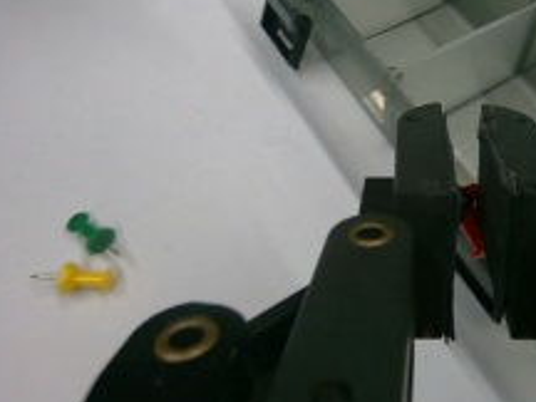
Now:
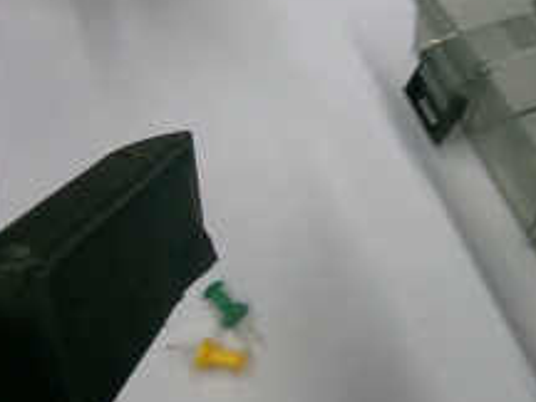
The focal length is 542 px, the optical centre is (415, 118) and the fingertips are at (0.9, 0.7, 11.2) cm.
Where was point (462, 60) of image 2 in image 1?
out of view
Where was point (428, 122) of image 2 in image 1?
[285, 49]
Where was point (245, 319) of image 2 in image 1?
[113, 244]
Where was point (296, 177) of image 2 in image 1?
[160, 114]
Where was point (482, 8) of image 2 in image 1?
out of view
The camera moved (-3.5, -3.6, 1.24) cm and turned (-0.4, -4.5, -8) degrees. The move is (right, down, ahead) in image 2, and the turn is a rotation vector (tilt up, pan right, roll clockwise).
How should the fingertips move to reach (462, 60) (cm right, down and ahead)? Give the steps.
Same point in image 1: out of view, so can't triangulate
Depth by eye ≈ 18.1 cm
Right of the camera = (x - centre x) × depth / focal length = (462 - 415) × 18.1 / 542 = 1.6 cm
Down from the camera = (y - centre y) × depth / focal length = (60 - 118) × 18.1 / 542 = -1.9 cm
From the fingertips = (right, down, depth) - fingertips = (1.6, -1.9, 18.1) - (0.9, 0.7, 11.2) = (0.7, -2.6, 6.9) cm
Between the fingers? no
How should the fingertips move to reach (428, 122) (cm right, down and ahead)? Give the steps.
Same point in image 1: (285, 49)
Lens distortion: small
With the camera's turn undone = (285, 49) rotated by (0.4, 4.5, 8) degrees = (340, 32)
Parallax in y = 32 - 122 = -90 px
Pixels from centre = 32 - 118 = -86 px
Depth = (focal length × move down - pixels from centre × move ahead) / parallax = (542 × (-3.6) - (-86) × 1.24) / (-90) = (-1951.2 - (-106.64)) / (-90) = -1844.56 / (-90) = 20.5 cm
Right of the camera = (x - centre x) × depth / focal length = (428 - 415) × 20.5 / 542 = 0.5 cm
Down from the camera = (y - centre y) × depth / focal length = (122 - 118) × 20.5 / 542 = 0.2 cm
From the fingertips = (right, down, depth) - fingertips = (0.5, 0.2, 20.5) - (0.9, 0.7, 11.2) = (-0.4, -0.5, 9.3) cm
Between the fingers? no
